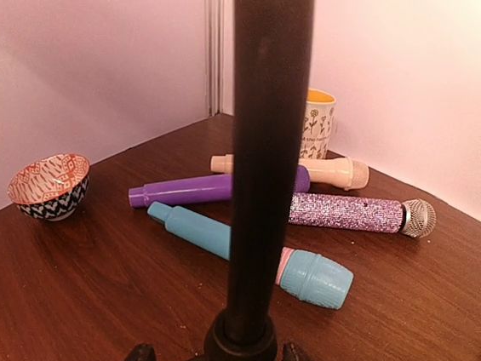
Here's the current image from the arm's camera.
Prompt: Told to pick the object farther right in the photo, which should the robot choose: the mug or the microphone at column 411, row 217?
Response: The microphone.

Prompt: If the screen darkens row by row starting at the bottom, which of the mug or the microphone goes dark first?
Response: The microphone.

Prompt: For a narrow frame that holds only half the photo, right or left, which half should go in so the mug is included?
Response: Right.

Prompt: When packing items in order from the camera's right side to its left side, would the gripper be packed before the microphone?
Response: No.

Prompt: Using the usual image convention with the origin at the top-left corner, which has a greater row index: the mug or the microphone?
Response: The microphone.

